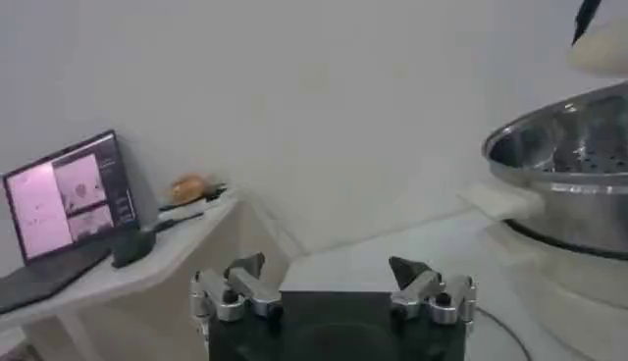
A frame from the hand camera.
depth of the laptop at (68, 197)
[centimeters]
80.2 cm
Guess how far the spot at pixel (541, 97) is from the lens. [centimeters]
63.1 cm
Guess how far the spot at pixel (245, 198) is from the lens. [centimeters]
77.7 cm
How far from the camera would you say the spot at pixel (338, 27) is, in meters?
0.649 m
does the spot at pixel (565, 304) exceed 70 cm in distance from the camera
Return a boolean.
false
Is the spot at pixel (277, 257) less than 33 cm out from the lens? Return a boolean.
false
